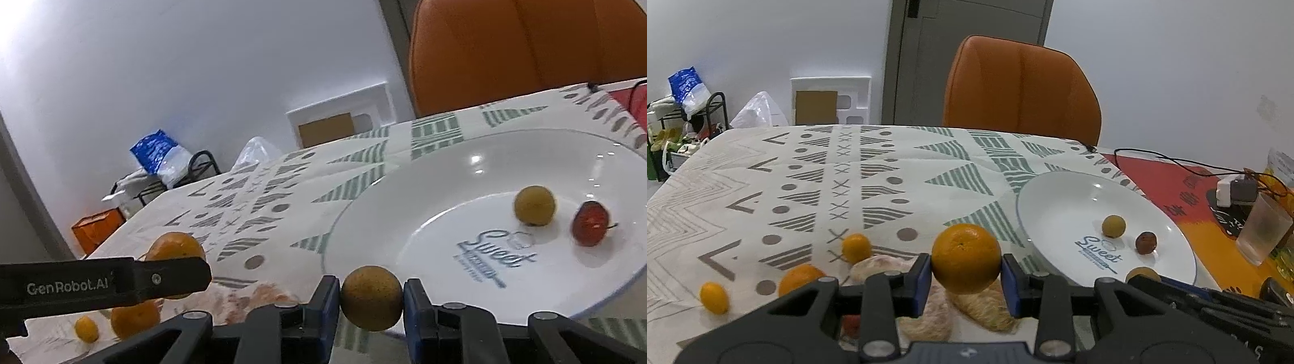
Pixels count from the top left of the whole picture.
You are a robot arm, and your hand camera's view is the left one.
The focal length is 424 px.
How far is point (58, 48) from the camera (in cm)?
182.0
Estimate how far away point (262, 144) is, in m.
1.774
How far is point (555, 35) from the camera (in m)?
0.699
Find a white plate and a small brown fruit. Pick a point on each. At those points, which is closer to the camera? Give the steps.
White plate: pixel (639, 265), depth ≈ 15.6 cm
Small brown fruit: pixel (371, 297), depth ≈ 12.5 cm
Depths: 12.5 < 15.6
Closer: small brown fruit
